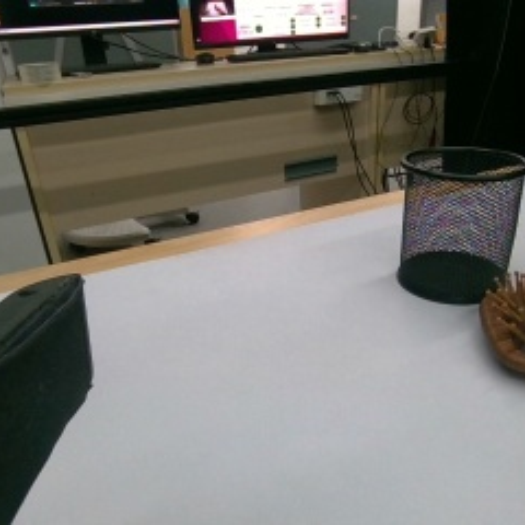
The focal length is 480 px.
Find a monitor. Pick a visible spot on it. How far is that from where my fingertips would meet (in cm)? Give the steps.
Where the fingertips would meet: at (301, 294), depth ~ 11.4 cm
Monitor: at (232, 22), depth ~ 170.3 cm
Forward = object depth - fingertip depth = 170.3 - 11.4 = 158.9 cm
Right of the fingertips ~ -11.2 cm
Down from the fingertips ~ -87.1 cm
Total distance = sqrt(forward**2 + right**2 + down**2) = sqrt(158.9**2 + (-11.2)**2 + (-87.1)**2) = 181.6 cm
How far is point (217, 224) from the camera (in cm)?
223.5
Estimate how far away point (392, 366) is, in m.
0.29
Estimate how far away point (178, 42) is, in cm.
182.9
